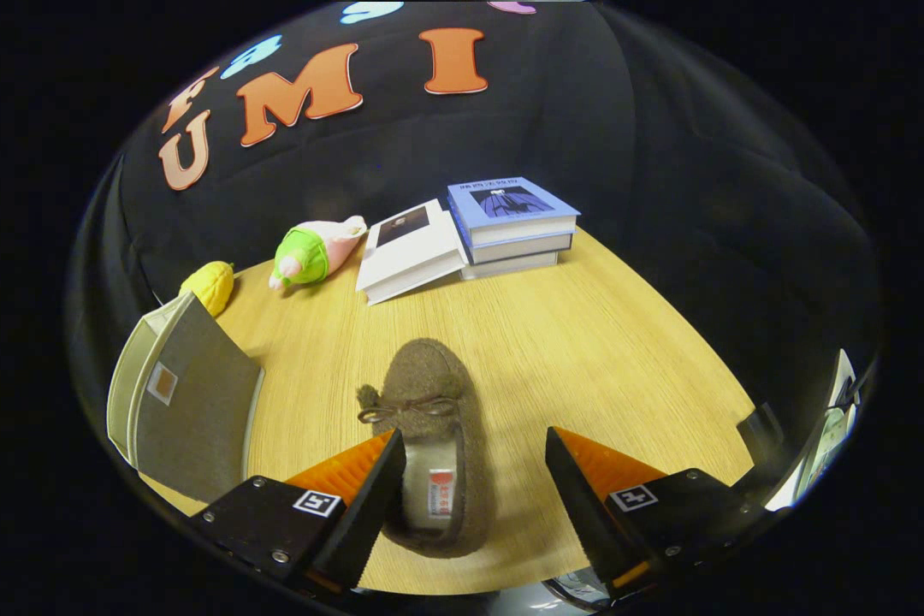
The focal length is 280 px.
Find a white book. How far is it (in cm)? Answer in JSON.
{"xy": [518, 263], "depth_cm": 43.5}
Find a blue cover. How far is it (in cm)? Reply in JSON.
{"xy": [521, 204], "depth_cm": 40.5}
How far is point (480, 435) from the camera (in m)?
0.235
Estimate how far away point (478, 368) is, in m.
0.300
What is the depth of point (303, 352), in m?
0.343
